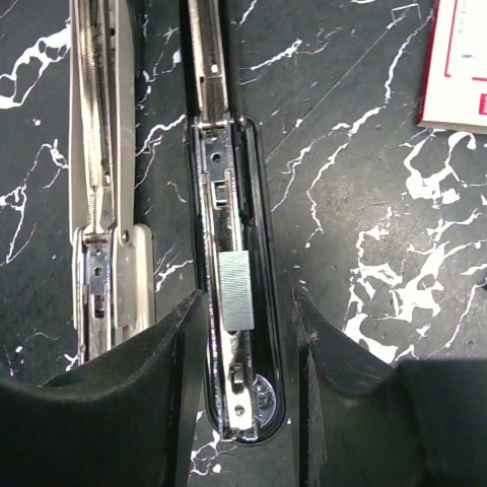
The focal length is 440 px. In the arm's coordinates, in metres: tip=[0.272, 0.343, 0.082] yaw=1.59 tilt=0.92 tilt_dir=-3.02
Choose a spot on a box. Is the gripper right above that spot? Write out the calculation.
Box: pixel (477, 38)
Going straight down, the gripper lands at: (264, 290)
Offset right in the image ≈ 0.096 m
Offset up in the image ≈ 0.110 m
Image right, in the arm's axes = (cos(yaw), sin(yaw)) = (cos(1.59), sin(1.59)) = (-0.019, 1.000)
Image up, in the arm's axes = (-sin(yaw), cos(yaw)) = (-1.000, -0.019)
Move = offset right × image right + offset up × image up = 0.096 × (-0.019, 1.000) + 0.110 × (-1.000, -0.019) = (-0.112, 0.094) m
New position = tip + move = (0.272, 0.343) + (-0.112, 0.094) = (0.160, 0.437) m
Distance to move = √((-0.112)² + 0.094²) = 0.146 m
Lined up (within 0.02 m)? 0.146 ≥ 0.02, so no
